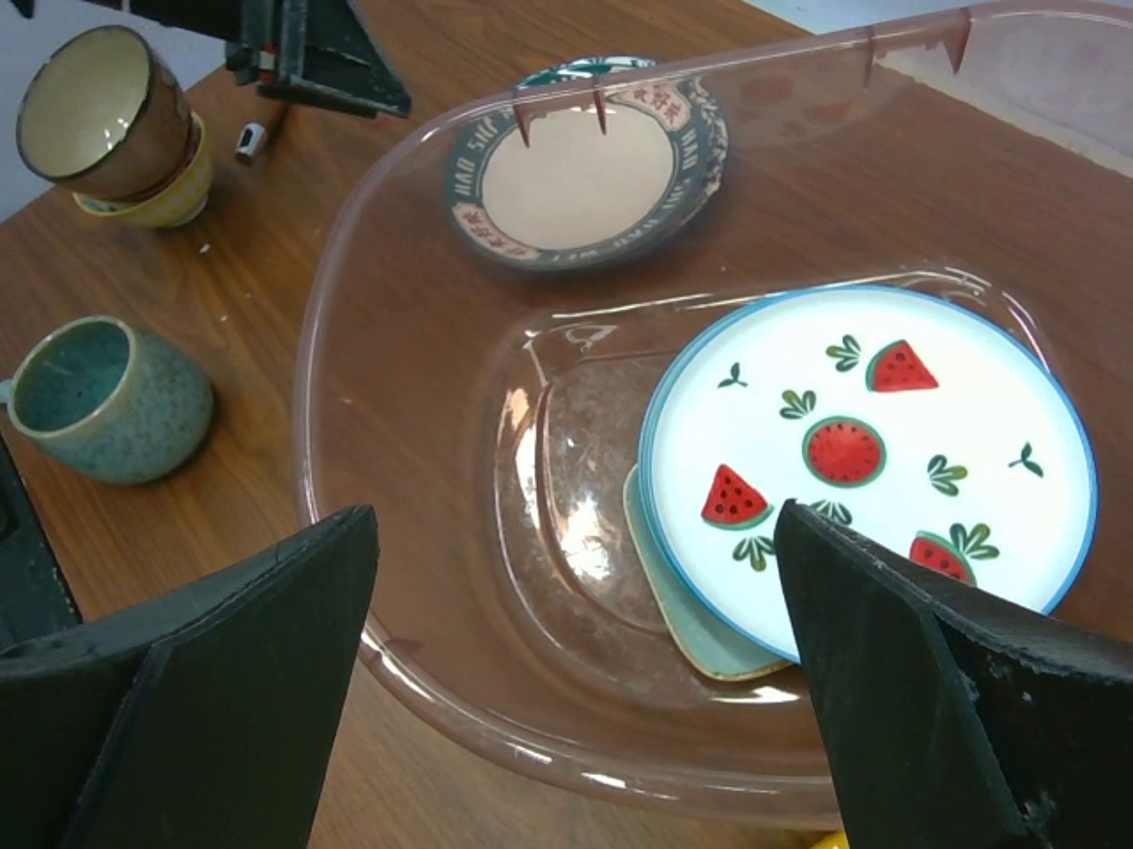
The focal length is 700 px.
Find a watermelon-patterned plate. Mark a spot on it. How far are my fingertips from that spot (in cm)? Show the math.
Where the fingertips would meet: pixel (574, 519), depth ≈ 14.9 cm
Watermelon-patterned plate: pixel (878, 405), depth ≈ 36.2 cm
Ahead = object depth - fingertip depth = 36.2 - 14.9 = 21.3 cm
Right of the fingertips ≈ 15.7 cm
Down from the fingertips ≈ -3.3 cm
Straight-line distance = √(ahead² + right² + down²) = √(21.3² + 15.7² + (-3.3)²) = 26.7 cm
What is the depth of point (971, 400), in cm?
35.0
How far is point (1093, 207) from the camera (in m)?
0.441
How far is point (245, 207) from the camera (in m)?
0.611
